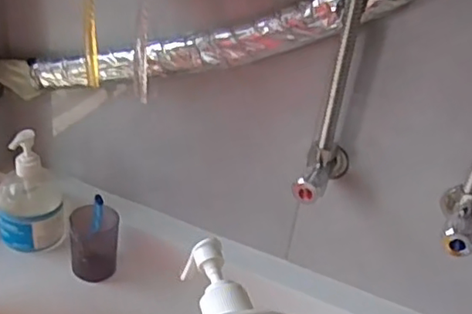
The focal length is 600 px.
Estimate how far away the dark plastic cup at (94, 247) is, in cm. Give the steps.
Edge pixels: (94, 203), (94, 283)
Actual span ≈ 10.4 cm
Span in pixels = 283 − 203 = 80 px
Depth = focal length × actual span / span in pixels = 600 × 10.4 / 80 = 78.0 cm
